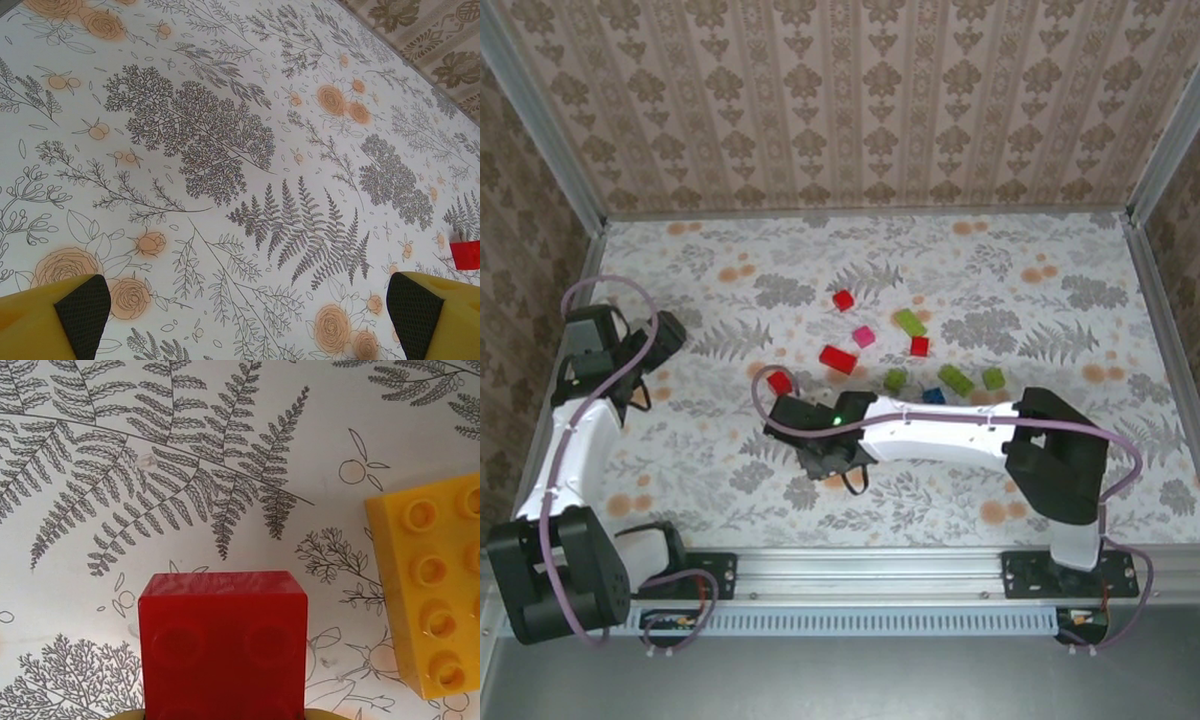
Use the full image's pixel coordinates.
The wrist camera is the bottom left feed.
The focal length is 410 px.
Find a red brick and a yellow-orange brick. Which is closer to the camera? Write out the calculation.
Red brick: at (225, 671), depth ≈ 8.0 cm
Yellow-orange brick: at (452, 587), depth ≈ 11.7 cm
Depths: 8.0 < 11.7
Closer: red brick
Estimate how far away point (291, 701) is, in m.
0.081
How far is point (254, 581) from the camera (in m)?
0.089
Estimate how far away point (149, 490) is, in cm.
13.8
